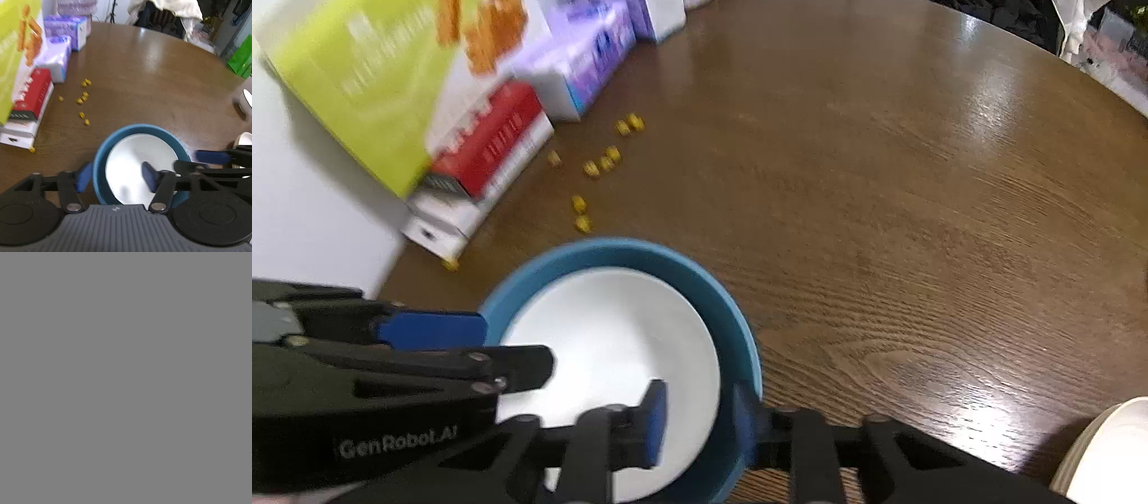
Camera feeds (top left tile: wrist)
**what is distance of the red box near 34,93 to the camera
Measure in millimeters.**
about 224 millimeters

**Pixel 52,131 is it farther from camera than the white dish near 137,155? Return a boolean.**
true

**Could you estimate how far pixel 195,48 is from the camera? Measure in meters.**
about 0.626 meters

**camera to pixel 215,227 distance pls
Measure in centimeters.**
about 4.0 centimeters

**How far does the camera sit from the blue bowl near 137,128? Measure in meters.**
about 0.219 meters

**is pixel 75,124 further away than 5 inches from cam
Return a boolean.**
true

